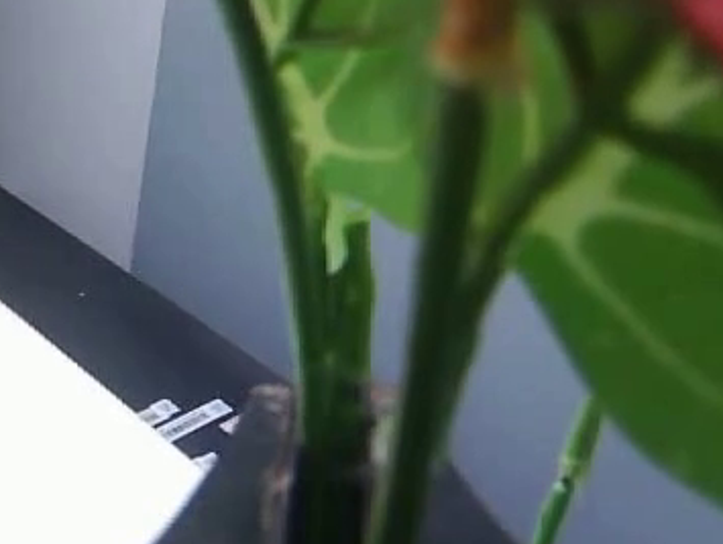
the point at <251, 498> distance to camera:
3.6 inches
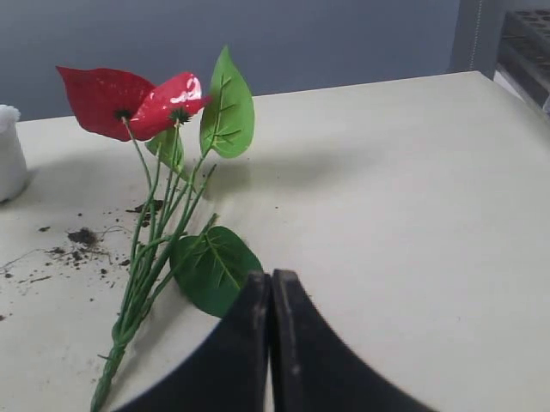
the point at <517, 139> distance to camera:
19.9 inches
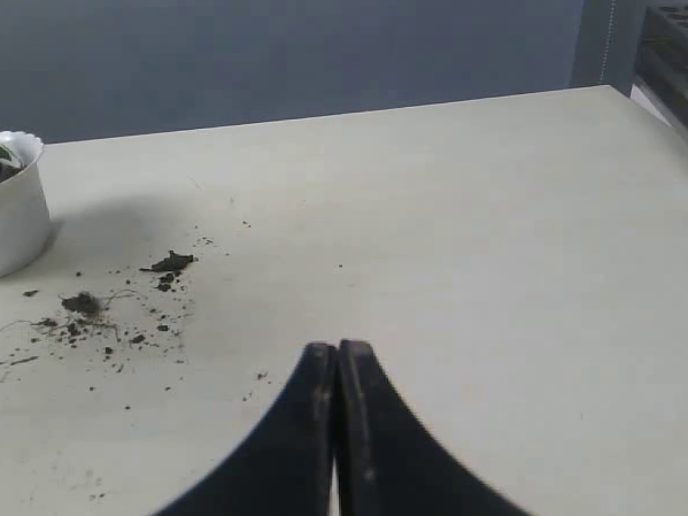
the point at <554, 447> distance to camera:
12.1 inches
